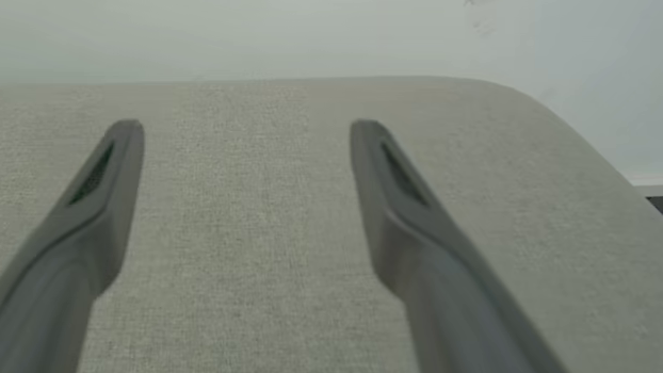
Prompt: What depth does the camera see point <38, 309> at, in centimetres? Tell me briefly.
Response: The distance from the camera to point <38, 309> is 6.7 cm.

Prompt: I need to know if point <296, 52> is closer than 33 cm to the camera.
Response: No

Prompt: Is point <78, 214> nearer to the camera than point <552, 102>, or the other way round? Answer in a sentence.
Response: Out of point <552, 102> and point <78, 214>, closest to the camera is point <78, 214>.

Prompt: How far into the scene is point <97, 368>, counting from the camera, in centimetres? Answer in a sentence.
Response: As far as I can tell, point <97, 368> is 23.3 cm from the camera.

Prompt: Could you estimate how far point <481, 93> is from the camera, in centimetres? Answer in a sentence.
Response: The estimated depth of point <481, 93> from the camera is 49.5 cm.

Prompt: Based on this photo, what's the distance between point <97, 368> and point <78, 214>, in centimetres? Tell me briefly.
Response: As the crow flies, point <97, 368> to point <78, 214> is 18.4 cm.

Prompt: What depth does the camera see point <18, 352> at, in centimetres? Tell me briefly.
Response: Measured from the camera, point <18, 352> is 6.2 cm away.

